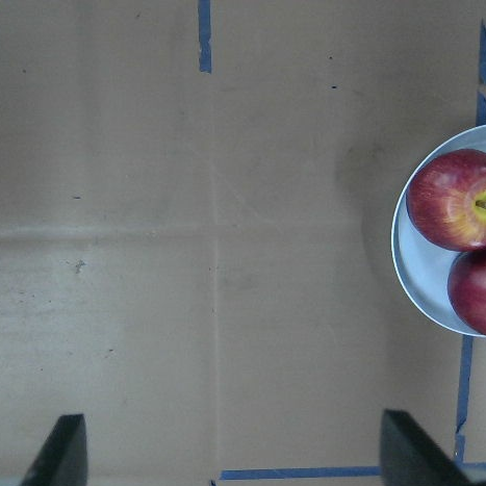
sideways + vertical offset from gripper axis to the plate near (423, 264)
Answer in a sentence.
The sideways and vertical offset from the gripper's axis to the plate is 0.186 m right and 0.021 m up.
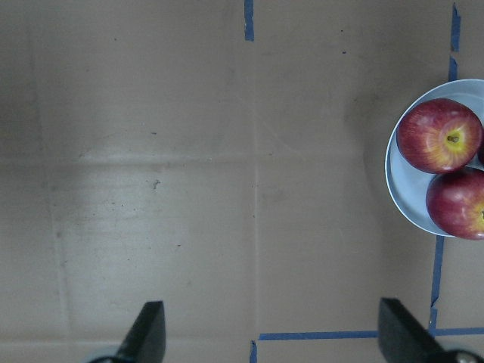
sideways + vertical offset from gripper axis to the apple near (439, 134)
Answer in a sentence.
The sideways and vertical offset from the gripper's axis to the apple near (439, 134) is 0.181 m right and 0.088 m up.
